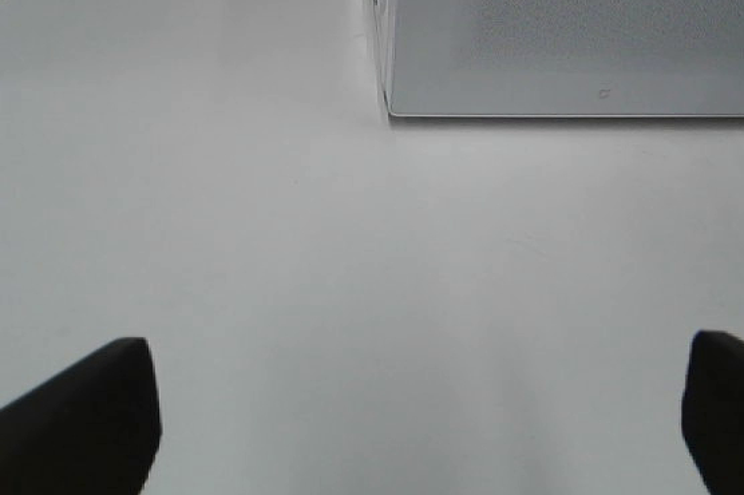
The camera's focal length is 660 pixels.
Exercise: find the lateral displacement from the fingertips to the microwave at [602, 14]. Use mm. right: 131 mm
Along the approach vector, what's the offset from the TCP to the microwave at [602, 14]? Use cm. ~38.6 cm
